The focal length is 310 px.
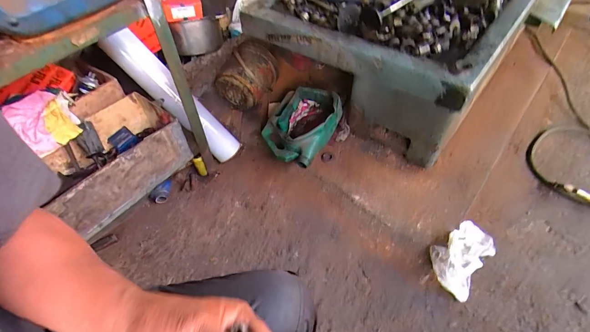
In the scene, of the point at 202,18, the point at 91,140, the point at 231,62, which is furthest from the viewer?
the point at 231,62

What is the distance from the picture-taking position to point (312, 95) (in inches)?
44.81

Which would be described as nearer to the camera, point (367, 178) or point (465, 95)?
point (465, 95)

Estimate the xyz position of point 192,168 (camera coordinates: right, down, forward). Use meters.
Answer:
(-0.356, 0.007, 1.060)

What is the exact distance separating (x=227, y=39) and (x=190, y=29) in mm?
387

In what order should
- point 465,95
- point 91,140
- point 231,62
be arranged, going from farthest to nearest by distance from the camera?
1. point 231,62
2. point 91,140
3. point 465,95

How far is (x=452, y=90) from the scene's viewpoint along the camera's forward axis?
38.8 cm

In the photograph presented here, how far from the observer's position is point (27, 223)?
29.5 centimetres

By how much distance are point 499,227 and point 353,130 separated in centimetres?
56.1

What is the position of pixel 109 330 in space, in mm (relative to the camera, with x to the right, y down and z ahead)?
(-142, 125, 234)

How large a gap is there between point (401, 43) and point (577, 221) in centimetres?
96.3

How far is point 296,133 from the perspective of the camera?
3.744 feet

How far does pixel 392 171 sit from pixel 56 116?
0.963 m

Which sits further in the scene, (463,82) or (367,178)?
(367,178)

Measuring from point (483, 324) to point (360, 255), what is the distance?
0.342m

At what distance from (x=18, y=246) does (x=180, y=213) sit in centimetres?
76.0

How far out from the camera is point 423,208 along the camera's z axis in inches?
37.00

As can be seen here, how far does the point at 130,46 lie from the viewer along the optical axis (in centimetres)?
87.1

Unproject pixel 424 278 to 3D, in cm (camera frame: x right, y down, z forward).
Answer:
(35.8, 31.3, 84.8)

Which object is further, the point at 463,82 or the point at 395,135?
the point at 395,135

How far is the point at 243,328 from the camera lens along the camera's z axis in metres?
0.229

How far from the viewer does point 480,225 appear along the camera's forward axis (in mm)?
942

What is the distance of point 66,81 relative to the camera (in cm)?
81.5
